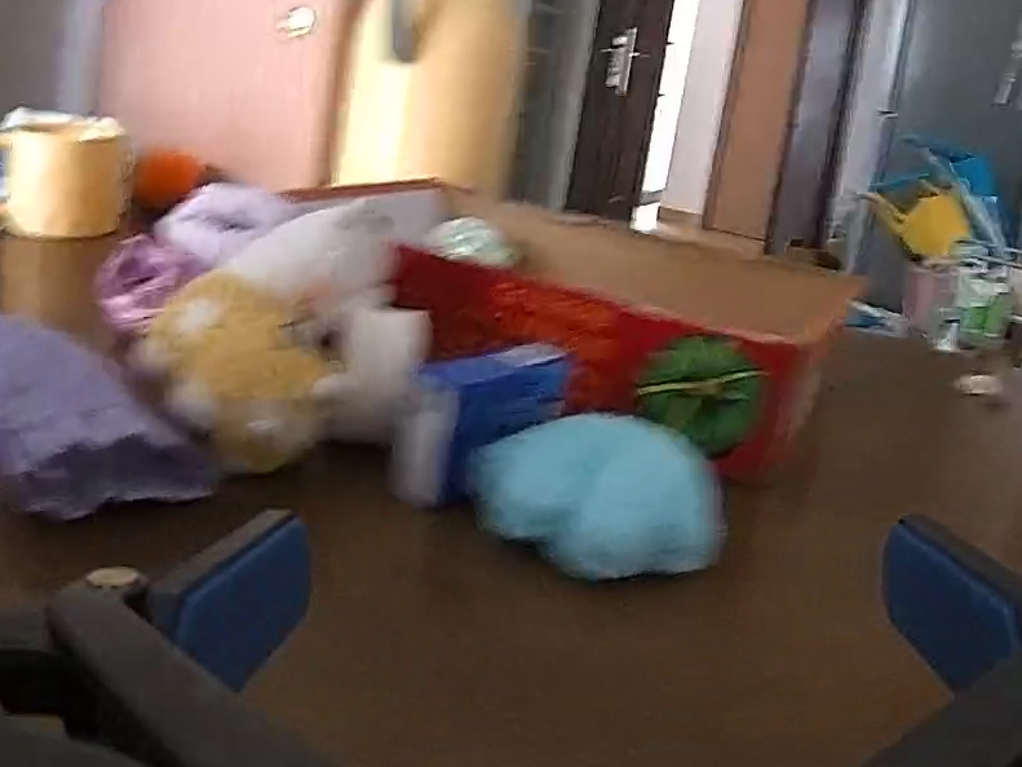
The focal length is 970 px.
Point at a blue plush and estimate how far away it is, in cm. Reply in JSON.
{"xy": [609, 494], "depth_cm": 33.4}
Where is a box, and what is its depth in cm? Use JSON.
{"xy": [709, 343], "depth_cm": 42.8}
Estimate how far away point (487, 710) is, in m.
0.250
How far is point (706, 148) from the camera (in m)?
5.245
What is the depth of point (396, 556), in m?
0.321
